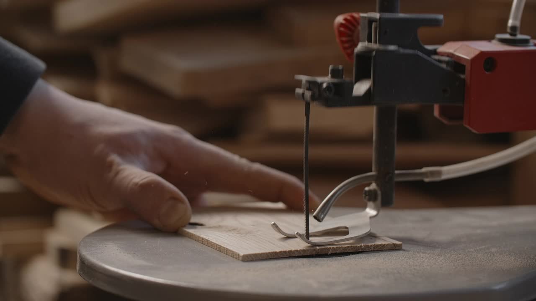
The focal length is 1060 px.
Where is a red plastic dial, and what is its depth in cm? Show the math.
Position in the image: (347, 32)
Endpoints: (347, 13), (348, 60)
Size in pixels = sqrt((348 - 347)**2 + (60 - 13)**2) = 47 px
True size ~ 2.6 cm
Distance from the camera = focal length * true size / size in pixels = 1060 * 2.6 / 47 = 58.6 cm
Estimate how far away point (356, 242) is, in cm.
58.6
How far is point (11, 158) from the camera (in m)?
0.729
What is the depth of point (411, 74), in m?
0.560
